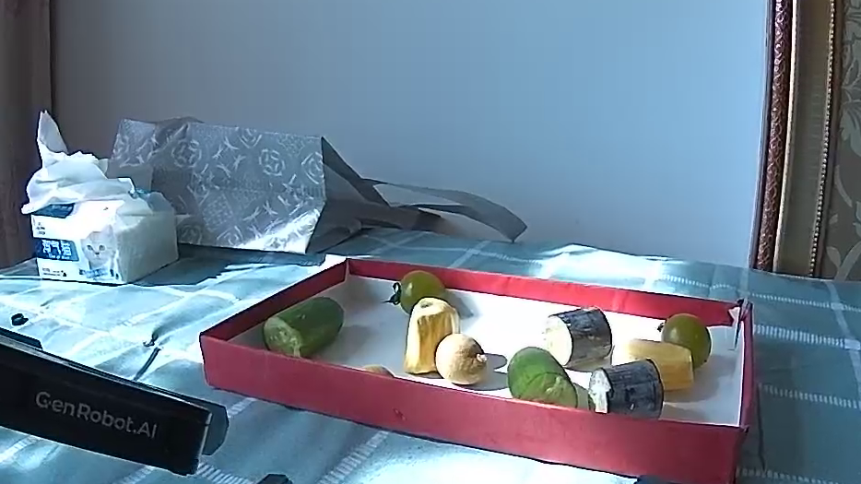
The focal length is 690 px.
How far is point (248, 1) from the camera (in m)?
0.947
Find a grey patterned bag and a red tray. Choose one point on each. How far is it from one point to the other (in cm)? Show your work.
Grey patterned bag: at (241, 188), depth ≈ 67.3 cm
Red tray: at (678, 450), depth ≈ 30.6 cm
Difference in the image plane ≈ 38.1 cm
Depth difference = 67.3 - 30.6 = 36.7 cm
Distance = sqrt(difference in the image plane^2 + depth difference^2) = sqrt(38.1^2 + 36.7^2) = 52.9 cm
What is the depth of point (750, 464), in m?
0.332
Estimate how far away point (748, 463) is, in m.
0.332
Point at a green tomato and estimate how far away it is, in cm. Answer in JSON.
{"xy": [421, 279], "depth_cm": 51.6}
